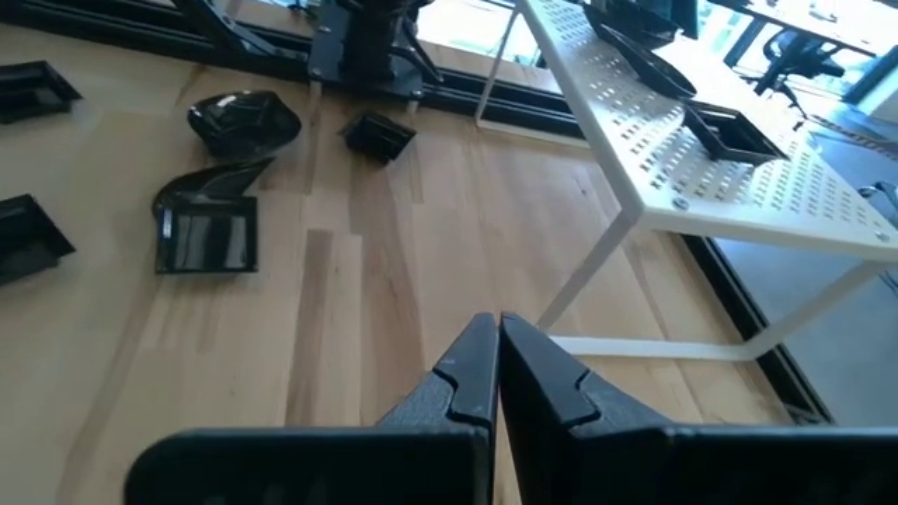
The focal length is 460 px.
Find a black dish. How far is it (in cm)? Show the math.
Position in the image: (244, 124)
Endpoints: (191, 125), (300, 125)
Apparent size = 300 - 191 = 109 px
Actual size ≈ 8.8 cm
Depth = focal length * actual size / apparent size = 460 * 8.8 / 109 = 37.1 cm
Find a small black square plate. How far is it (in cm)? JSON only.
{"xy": [206, 223], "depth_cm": 32.3}
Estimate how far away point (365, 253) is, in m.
0.367
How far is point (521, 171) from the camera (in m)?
0.512
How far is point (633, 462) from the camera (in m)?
0.042
